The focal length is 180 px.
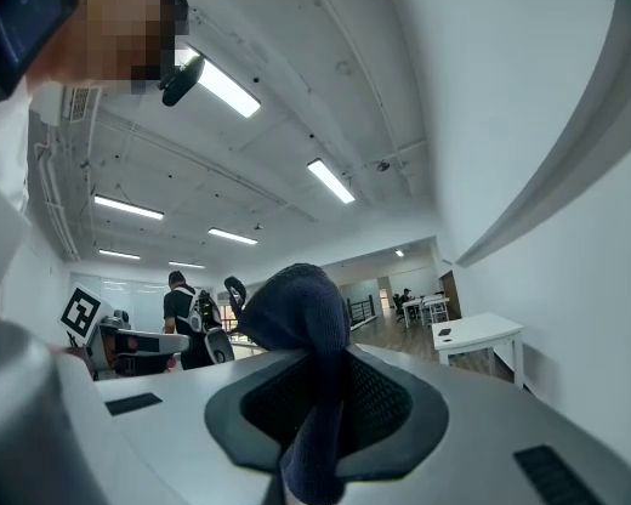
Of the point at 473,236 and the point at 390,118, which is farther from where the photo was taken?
the point at 390,118

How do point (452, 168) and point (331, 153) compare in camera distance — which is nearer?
point (452, 168)

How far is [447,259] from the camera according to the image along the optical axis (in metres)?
3.132

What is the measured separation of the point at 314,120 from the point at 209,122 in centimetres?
147.5

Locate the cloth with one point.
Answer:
(299, 310)

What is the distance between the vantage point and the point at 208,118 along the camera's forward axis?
1.995 m

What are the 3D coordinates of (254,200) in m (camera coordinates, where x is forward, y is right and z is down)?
(4.136, -1.450, -1.209)

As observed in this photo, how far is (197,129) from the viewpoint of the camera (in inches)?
83.47

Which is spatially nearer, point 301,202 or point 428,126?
point 428,126

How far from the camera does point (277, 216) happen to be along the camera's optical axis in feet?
16.535

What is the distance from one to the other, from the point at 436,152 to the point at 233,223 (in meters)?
5.073

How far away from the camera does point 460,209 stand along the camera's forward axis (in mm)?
1730

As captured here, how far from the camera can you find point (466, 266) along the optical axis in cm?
263.0

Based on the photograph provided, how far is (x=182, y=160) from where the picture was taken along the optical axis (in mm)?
2641

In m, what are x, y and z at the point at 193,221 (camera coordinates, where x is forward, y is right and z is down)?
(4.635, -3.432, -0.865)

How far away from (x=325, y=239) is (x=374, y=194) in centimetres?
176.7

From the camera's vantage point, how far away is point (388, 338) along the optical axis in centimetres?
443.7

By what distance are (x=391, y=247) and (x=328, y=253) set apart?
1671mm
